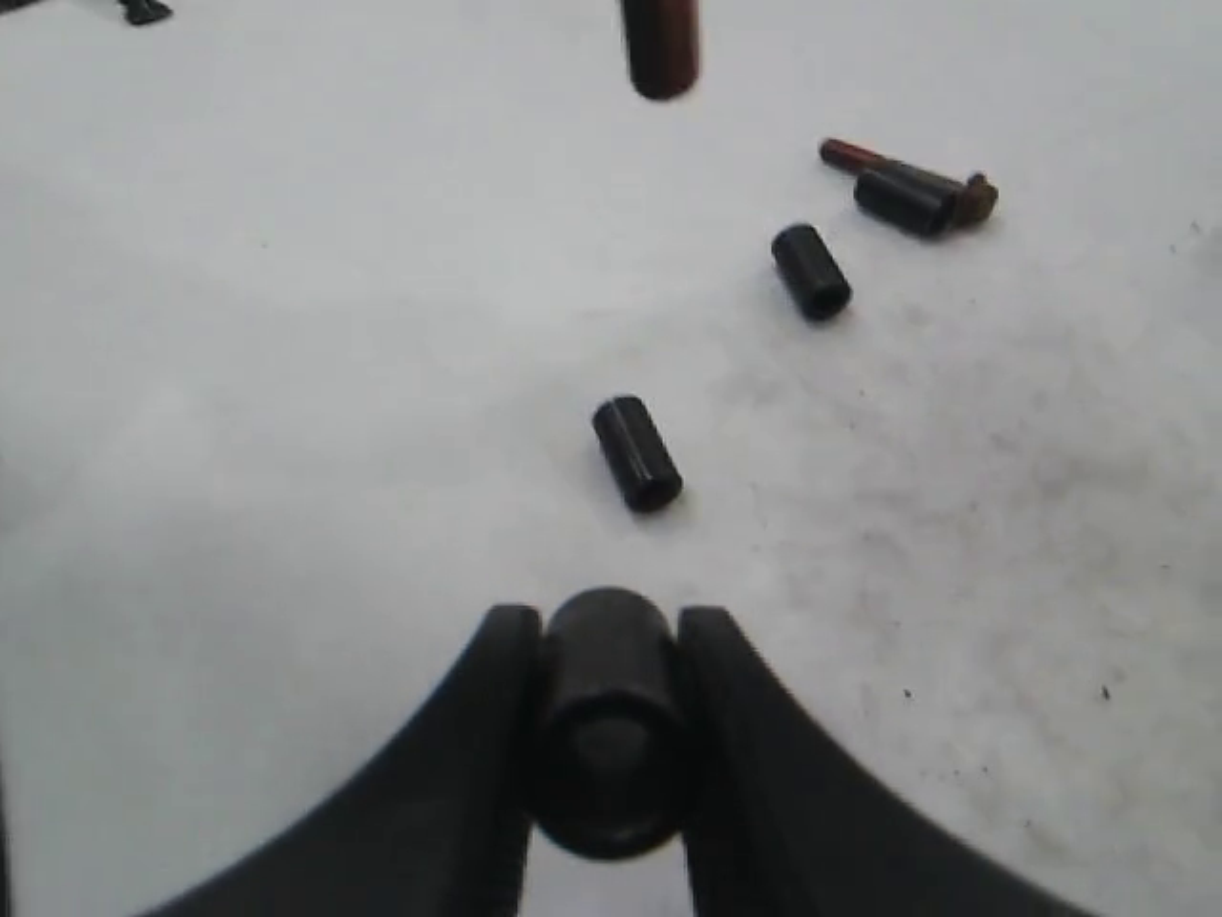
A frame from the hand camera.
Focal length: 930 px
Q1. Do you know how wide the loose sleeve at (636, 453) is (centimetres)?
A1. 1.8 centimetres

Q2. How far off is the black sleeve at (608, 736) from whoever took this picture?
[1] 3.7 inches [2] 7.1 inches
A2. 1

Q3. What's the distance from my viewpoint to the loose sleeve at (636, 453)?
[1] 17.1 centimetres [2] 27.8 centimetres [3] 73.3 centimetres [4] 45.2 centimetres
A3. 2

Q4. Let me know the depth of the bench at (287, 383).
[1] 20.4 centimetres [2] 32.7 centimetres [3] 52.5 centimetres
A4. 2

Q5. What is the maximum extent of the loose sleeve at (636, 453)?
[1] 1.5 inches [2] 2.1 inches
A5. 1

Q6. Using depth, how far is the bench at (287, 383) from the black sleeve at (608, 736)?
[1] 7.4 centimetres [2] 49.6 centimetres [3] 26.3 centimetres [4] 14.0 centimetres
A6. 3

